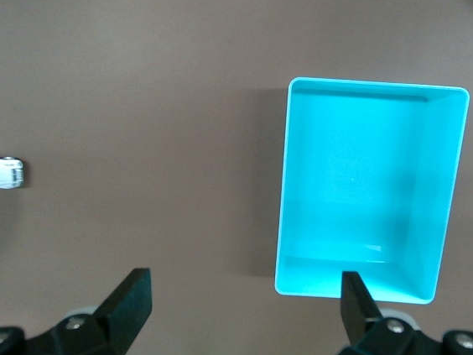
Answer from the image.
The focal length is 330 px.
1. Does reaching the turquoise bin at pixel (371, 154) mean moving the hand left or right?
right
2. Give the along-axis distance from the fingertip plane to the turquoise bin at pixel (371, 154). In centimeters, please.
38.6 centimeters
